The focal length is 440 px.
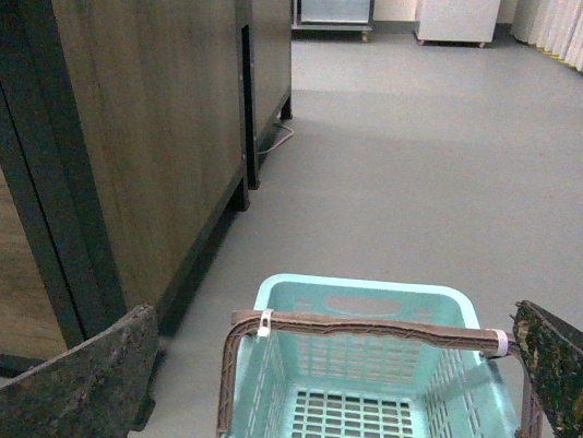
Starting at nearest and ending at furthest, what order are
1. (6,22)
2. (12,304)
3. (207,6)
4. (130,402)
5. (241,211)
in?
(130,402)
(6,22)
(12,304)
(207,6)
(241,211)

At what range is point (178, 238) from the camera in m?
0.738

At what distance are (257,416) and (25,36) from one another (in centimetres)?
43.9

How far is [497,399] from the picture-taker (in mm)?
437

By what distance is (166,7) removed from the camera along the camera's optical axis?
61.2cm

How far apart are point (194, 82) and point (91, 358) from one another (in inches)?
29.07

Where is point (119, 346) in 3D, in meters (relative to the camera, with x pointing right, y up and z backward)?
(-0.033, -0.025, -0.083)

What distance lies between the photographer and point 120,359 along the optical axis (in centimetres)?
8.3

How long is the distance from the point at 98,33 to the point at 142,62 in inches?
3.97

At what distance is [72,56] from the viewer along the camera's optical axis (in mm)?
419

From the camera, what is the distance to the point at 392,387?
0.658 meters

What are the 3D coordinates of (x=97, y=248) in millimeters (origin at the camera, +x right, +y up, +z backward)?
(-218, -33, -487)

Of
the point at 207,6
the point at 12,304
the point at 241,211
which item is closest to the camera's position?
the point at 12,304

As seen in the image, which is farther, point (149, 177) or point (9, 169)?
point (149, 177)

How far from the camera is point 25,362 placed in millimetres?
596

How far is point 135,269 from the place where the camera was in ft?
1.922

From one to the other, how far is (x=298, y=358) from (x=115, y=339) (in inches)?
23.07

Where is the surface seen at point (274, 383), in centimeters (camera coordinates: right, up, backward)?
(-2.3, -22.3, -58.4)

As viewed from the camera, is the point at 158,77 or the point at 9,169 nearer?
the point at 9,169

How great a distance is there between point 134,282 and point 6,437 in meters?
0.554

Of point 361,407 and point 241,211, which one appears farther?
point 241,211

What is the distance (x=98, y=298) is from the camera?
0.504 metres

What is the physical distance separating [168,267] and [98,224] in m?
0.233
